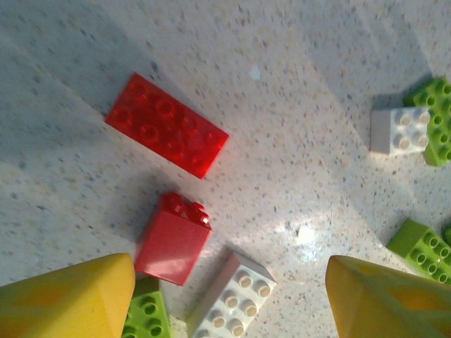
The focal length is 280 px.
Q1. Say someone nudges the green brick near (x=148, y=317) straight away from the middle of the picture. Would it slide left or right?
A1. left

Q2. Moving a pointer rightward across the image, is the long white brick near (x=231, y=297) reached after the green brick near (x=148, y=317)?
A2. yes

